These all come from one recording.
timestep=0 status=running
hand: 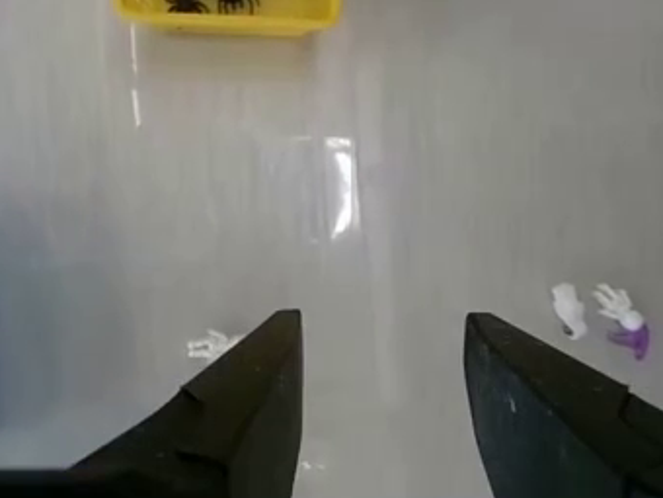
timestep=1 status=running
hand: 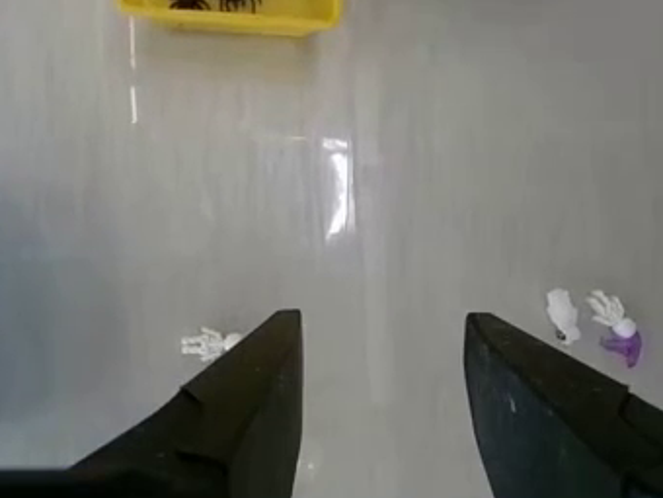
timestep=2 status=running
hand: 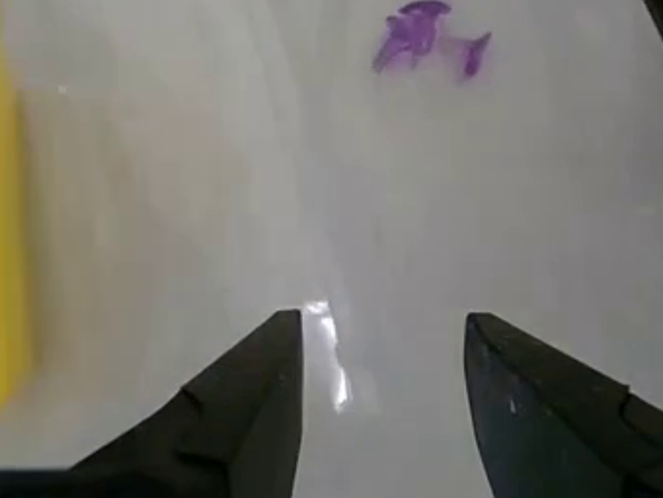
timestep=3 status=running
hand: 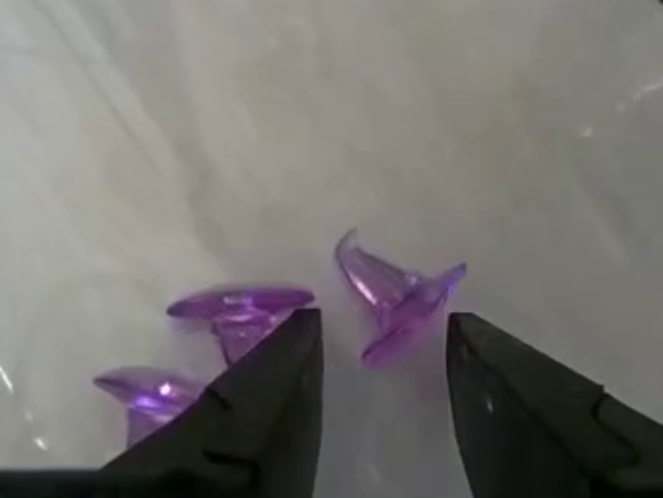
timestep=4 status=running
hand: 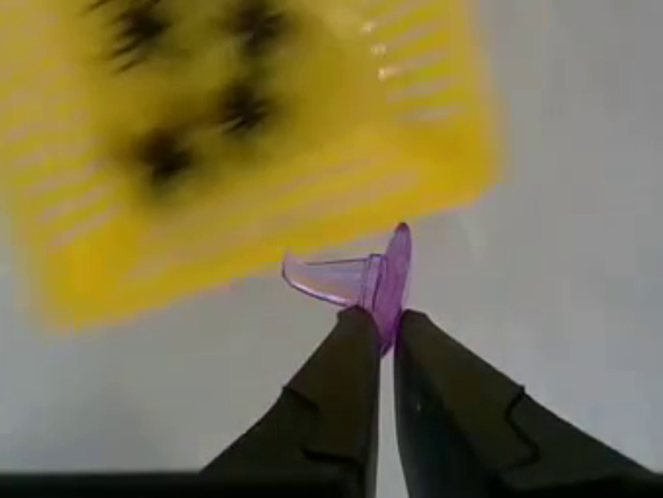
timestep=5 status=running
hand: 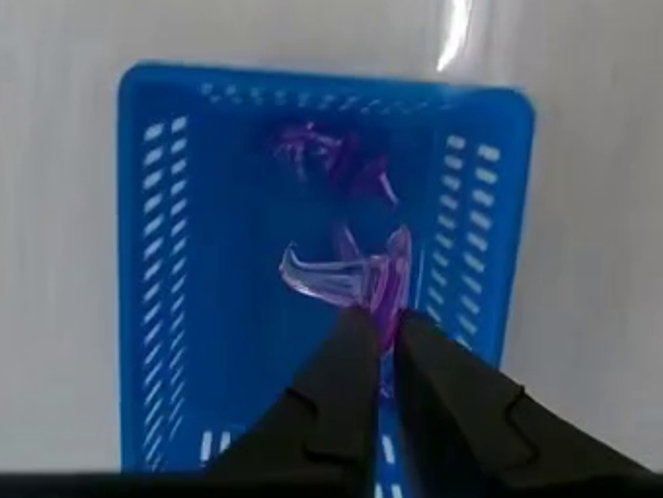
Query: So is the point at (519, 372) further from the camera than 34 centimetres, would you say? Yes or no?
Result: no
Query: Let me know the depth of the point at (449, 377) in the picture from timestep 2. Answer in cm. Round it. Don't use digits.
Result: twenty-six centimetres
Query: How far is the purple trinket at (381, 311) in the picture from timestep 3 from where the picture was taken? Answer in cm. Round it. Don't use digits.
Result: eleven centimetres
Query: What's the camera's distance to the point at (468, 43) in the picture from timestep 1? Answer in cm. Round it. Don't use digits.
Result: thirty-nine centimetres
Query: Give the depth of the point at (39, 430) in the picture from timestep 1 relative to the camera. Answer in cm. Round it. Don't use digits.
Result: thirty-five centimetres
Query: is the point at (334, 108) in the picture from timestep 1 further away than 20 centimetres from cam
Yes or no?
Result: yes
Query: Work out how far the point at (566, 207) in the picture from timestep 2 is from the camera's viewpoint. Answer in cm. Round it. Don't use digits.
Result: twenty-eight centimetres
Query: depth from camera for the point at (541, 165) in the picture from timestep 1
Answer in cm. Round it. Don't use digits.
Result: thirty-nine centimetres
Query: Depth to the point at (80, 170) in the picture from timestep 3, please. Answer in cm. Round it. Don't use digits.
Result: twelve centimetres
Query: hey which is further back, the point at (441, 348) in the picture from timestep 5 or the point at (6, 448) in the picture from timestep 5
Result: the point at (6, 448) in the picture from timestep 5
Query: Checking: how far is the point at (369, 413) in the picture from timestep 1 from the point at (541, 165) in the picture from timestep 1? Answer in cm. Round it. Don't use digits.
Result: nineteen centimetres
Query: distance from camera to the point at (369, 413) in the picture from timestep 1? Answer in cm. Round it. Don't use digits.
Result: thirty-eight centimetres
